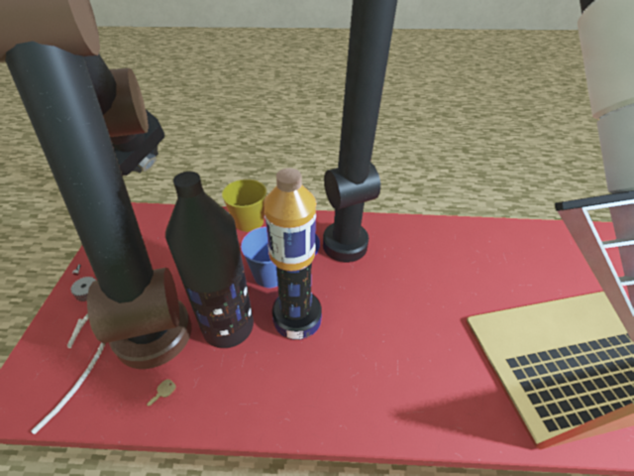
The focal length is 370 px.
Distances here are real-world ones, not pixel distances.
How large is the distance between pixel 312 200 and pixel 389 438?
13.77 inches

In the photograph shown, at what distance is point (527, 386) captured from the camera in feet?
1.865

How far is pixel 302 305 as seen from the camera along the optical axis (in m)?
0.588

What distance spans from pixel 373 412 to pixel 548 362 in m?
0.294

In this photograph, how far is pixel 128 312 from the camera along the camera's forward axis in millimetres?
521

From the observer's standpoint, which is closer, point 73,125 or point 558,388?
point 73,125

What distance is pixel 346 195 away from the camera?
63.0 cm

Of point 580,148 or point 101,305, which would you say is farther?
point 580,148

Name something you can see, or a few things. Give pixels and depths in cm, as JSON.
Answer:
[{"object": "gear", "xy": [81, 288], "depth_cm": 67.1}, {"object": "bottle", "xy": [290, 221], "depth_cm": 45.1}, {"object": "can", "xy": [294, 292], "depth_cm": 55.7}, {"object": "cup", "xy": [244, 197], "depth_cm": 82.4}]

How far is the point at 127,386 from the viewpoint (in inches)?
22.44

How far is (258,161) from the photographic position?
80.96 inches

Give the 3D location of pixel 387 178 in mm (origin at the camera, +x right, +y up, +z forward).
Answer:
(372, 309, 1965)

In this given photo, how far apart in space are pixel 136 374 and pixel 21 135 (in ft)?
7.593

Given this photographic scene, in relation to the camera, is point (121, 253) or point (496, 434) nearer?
point (121, 253)

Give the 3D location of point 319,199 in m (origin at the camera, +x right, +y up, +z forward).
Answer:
(0.012, 0.187, 1.836)

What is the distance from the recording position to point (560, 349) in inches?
24.10

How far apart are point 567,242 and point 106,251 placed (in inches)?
34.17

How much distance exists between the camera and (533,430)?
1.723 ft
